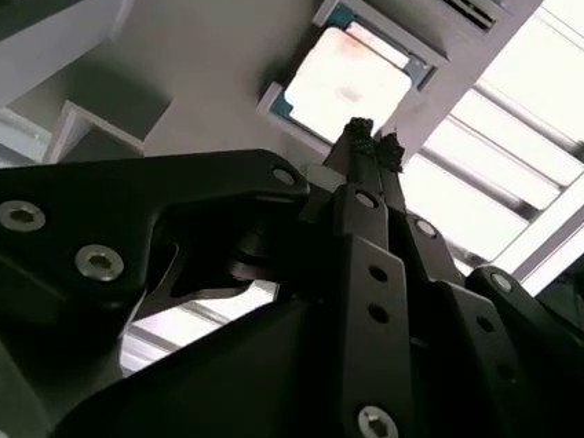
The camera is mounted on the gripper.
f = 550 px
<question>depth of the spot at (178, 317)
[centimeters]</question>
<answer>about 34.0 cm</answer>
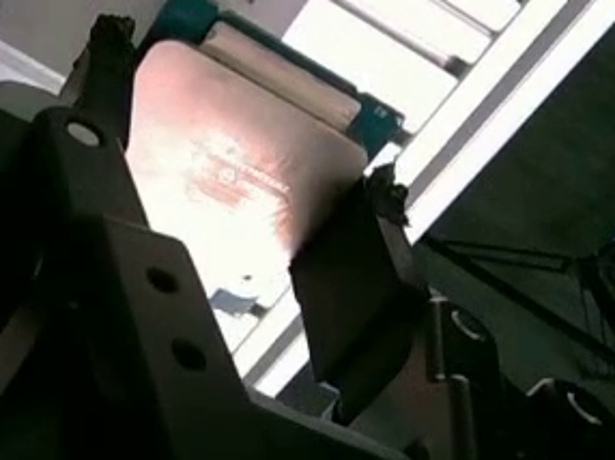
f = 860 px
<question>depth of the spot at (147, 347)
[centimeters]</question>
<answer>about 7.5 cm</answer>
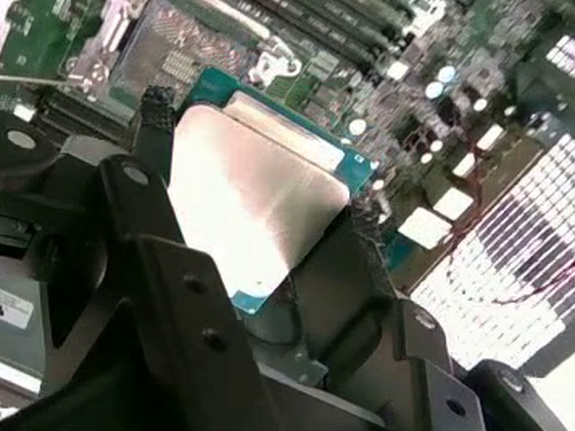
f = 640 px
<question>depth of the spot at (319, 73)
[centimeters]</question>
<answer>about 32.7 cm</answer>
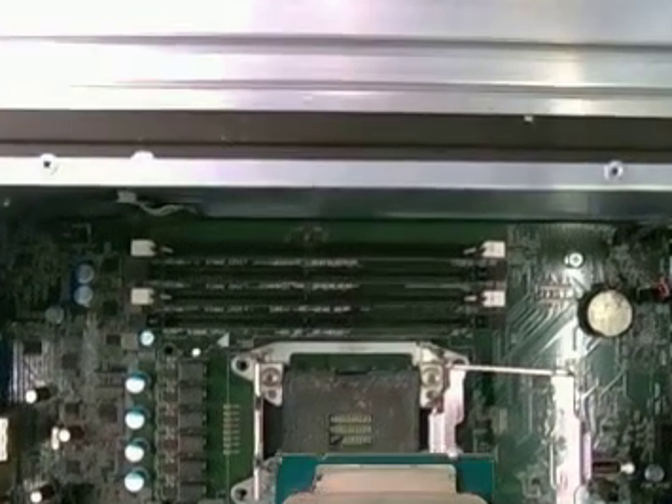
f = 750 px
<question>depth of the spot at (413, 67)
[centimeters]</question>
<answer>about 36.2 cm</answer>
